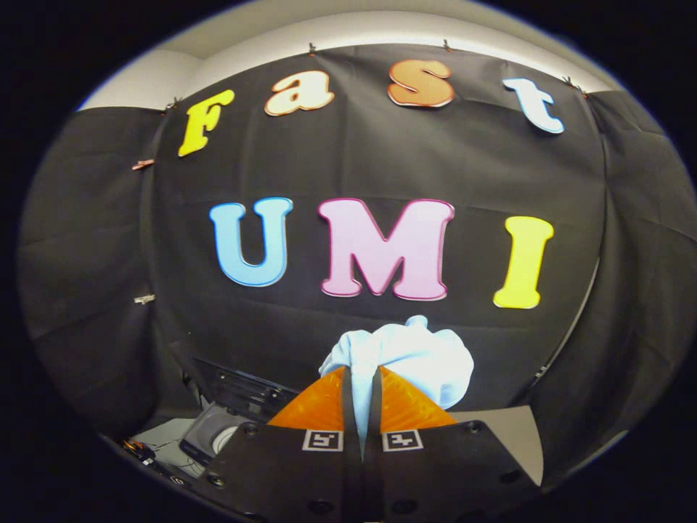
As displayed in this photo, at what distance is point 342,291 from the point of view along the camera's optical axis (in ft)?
2.294

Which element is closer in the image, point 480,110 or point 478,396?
point 480,110

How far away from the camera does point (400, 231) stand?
0.624 m

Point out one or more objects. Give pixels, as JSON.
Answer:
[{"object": "washing machine", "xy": [214, 436]}]

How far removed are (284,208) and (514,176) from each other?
26.77 inches

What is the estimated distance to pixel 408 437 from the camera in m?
0.059

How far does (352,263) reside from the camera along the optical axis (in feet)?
2.211

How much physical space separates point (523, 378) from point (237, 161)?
1388mm

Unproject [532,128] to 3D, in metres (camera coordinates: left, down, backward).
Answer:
(-0.538, -0.478, -0.434)

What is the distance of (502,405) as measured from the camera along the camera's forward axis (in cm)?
64.8

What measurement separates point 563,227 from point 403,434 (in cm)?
76.9

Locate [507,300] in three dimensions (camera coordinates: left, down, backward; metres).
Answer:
(-0.467, 0.128, -0.582)

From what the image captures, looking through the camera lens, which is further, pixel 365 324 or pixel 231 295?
pixel 231 295

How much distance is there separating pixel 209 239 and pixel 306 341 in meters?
0.555

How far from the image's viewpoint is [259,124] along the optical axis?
25.67 inches

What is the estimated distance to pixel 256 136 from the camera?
663 mm

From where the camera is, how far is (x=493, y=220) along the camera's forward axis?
551 mm

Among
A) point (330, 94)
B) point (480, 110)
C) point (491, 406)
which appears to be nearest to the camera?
point (480, 110)
